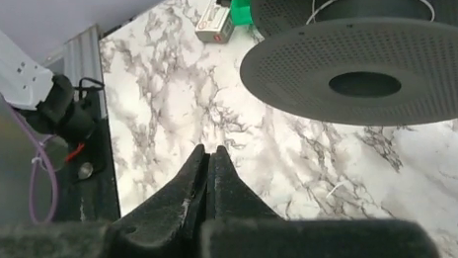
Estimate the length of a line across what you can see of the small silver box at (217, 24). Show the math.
Physical size ≈ 6.1 cm
Opposite edges: (202, 16), (231, 32)
Size in pixels = √((231 - 202)² + (32 - 16)²) = 33 px
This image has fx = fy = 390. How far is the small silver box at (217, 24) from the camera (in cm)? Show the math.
Distance from the camera = focal length · physical size / size in pixels = 390 · 6.1 / 33 = 72.1 cm
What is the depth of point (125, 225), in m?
0.075
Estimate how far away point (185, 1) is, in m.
0.802
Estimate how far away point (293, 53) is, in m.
0.244
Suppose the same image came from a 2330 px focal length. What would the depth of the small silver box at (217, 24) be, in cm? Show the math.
Distance from the camera = focal length · physical size / size in pixels = 2330 · 6.1 / 33 = 430.7 cm
